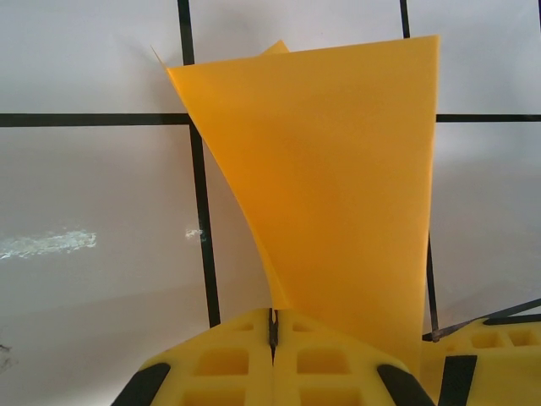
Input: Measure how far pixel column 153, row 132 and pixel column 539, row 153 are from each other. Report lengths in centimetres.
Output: My estimate is 20.2 centimetres.
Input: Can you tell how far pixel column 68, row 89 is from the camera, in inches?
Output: Somewhere near 4.1 inches.
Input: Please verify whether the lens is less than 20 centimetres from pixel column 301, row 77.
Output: yes
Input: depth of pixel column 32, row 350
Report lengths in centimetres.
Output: It's 9.8 centimetres away.
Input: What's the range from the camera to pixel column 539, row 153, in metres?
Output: It's 0.184 metres away.
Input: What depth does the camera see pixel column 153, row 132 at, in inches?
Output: Looks like 4.4 inches.
